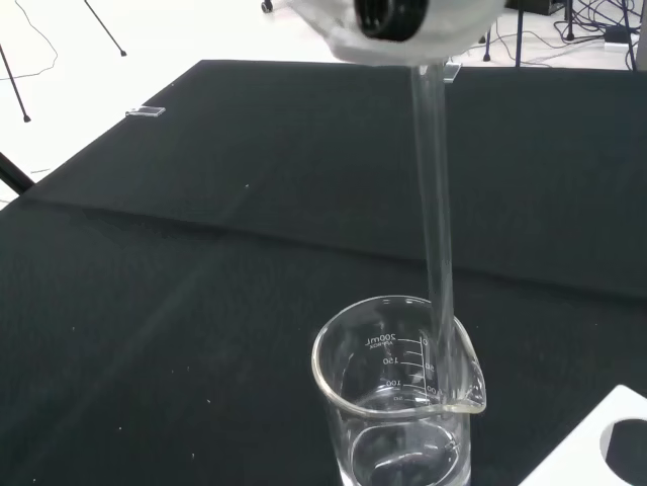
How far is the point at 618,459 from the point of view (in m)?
0.312

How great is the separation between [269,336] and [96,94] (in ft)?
8.904

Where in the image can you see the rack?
(607, 452)

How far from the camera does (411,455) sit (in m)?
0.278

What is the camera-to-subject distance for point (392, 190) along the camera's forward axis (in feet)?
1.741

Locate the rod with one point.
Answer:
[434,223]

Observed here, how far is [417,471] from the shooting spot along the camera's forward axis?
28.1cm

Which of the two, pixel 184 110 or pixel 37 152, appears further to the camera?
pixel 37 152

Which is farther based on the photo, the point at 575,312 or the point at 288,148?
the point at 288,148

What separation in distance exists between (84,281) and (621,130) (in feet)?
1.565

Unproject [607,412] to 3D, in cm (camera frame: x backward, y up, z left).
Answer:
(-23.7, -6.4, -10.6)

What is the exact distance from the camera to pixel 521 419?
340 mm

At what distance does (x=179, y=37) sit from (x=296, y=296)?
10.092 ft

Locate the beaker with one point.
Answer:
(398, 406)

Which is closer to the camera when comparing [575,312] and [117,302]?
[575,312]

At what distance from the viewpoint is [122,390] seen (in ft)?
1.297

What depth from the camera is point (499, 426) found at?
0.338m

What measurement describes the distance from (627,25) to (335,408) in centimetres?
256.0

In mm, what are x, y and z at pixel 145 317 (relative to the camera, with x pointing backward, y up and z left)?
(-447, -53, 131)

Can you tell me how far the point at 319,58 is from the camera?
8.921 ft
